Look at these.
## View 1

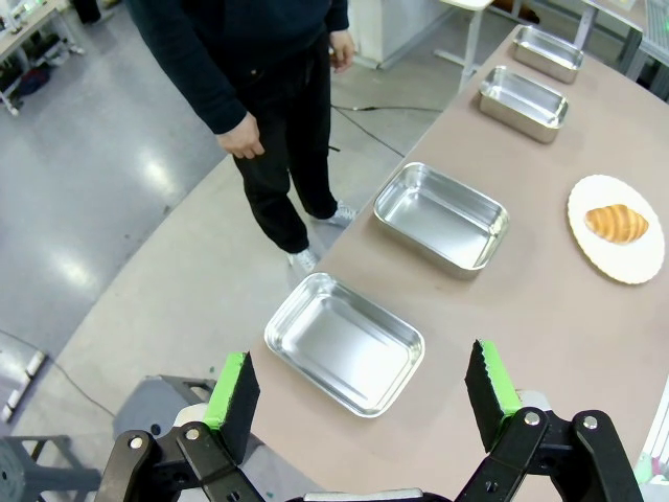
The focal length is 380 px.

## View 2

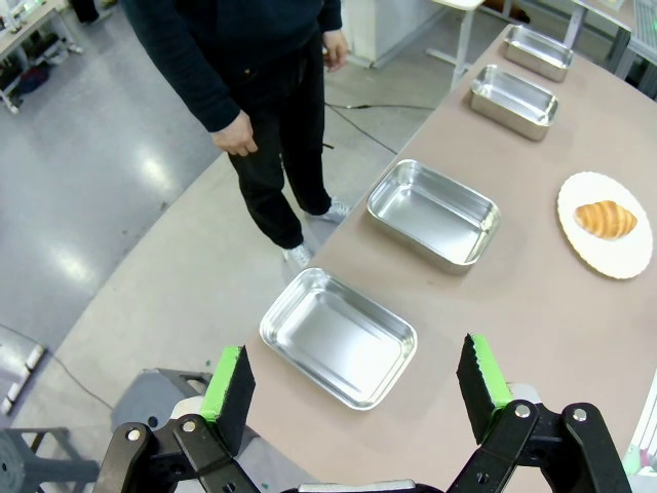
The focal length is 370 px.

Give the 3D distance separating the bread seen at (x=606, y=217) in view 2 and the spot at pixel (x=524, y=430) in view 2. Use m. roughly 0.62 metres
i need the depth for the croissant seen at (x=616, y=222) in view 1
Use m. roughly 0.52 metres
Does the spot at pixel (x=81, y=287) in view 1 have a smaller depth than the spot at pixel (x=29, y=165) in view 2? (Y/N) Y
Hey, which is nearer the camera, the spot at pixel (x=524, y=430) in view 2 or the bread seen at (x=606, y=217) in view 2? the spot at pixel (x=524, y=430) in view 2
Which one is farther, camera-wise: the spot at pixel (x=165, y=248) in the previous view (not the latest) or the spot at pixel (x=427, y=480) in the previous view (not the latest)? the spot at pixel (x=165, y=248) in the previous view (not the latest)
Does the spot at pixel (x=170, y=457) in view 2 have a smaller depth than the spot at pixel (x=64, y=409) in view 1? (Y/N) Y
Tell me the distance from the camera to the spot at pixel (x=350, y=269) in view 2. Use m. roughly 0.56 metres
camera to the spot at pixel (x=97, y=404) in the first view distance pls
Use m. roughly 1.37 metres
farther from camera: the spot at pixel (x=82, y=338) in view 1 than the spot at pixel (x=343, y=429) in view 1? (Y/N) Y
